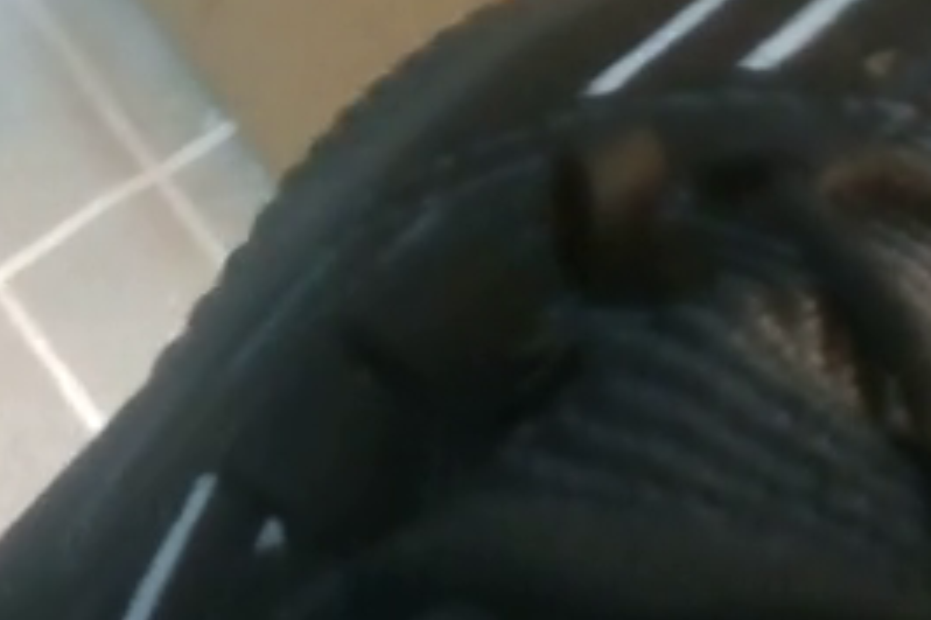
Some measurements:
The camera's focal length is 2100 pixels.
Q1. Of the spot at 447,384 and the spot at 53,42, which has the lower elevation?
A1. spot at 53,42

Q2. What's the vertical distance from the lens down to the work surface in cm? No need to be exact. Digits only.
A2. 38

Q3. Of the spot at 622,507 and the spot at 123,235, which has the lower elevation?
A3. spot at 123,235

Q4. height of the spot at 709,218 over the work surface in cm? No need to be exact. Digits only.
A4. 26

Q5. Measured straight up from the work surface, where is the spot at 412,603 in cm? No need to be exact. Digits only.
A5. 27

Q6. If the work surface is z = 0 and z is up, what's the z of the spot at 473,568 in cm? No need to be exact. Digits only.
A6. 27

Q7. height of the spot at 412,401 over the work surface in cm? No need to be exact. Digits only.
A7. 26

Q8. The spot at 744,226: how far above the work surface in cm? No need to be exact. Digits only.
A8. 26

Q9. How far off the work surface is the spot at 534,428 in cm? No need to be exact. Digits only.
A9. 27

